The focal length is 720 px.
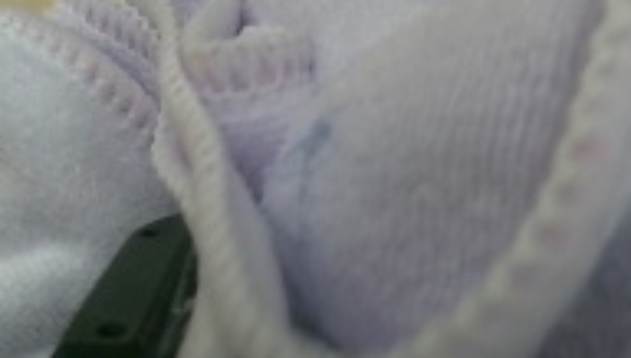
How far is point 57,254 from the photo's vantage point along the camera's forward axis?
4.30 inches

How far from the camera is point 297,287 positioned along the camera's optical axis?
8.6 cm

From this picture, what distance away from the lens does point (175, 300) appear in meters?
0.090

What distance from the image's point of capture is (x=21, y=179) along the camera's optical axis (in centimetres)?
10.6

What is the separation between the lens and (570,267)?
5.5cm

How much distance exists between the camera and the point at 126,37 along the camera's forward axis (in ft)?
0.377

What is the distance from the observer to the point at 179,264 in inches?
3.75

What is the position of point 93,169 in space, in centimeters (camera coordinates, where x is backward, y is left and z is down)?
(-10.7, 3.3, -0.1)

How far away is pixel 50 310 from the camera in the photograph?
0.110 metres

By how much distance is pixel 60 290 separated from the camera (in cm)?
10.9
